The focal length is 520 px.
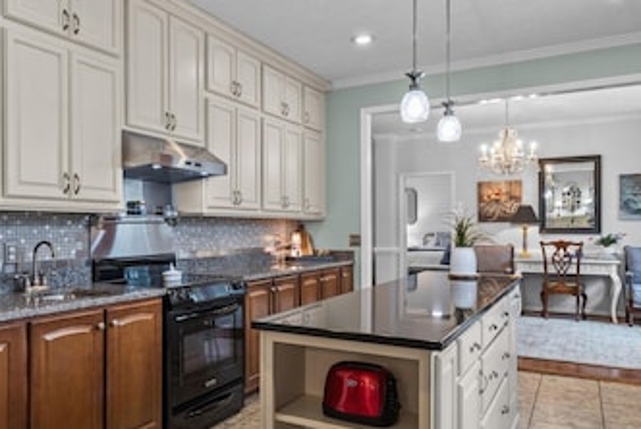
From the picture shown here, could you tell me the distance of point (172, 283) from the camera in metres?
2.99

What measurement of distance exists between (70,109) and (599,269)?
6293 millimetres

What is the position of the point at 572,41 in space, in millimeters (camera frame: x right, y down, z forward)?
(1935, -1327, 4302)

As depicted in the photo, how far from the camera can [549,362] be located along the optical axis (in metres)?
4.62

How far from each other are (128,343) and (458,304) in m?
1.59

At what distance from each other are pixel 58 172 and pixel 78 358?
0.94m

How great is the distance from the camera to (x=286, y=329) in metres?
1.71

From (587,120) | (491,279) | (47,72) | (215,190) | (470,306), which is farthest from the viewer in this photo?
(587,120)

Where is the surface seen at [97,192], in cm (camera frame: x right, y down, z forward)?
(-122, -11, 277)

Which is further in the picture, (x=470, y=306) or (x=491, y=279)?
(x=491, y=279)

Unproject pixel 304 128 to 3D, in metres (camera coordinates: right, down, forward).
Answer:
(-0.18, -0.79, 4.93)

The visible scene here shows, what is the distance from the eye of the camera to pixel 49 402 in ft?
6.98

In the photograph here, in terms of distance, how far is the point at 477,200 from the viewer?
7.73m

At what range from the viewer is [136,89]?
3042 millimetres

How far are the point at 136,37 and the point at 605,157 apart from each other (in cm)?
627

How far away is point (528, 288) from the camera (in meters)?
7.30

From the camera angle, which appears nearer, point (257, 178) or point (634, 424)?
point (634, 424)

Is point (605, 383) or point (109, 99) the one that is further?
point (605, 383)

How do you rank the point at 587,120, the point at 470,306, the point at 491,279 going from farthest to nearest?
the point at 587,120 → the point at 491,279 → the point at 470,306

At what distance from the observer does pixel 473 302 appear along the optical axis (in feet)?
7.14

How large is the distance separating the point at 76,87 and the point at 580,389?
153 inches

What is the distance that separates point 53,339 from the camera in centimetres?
215

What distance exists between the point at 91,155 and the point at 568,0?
309cm
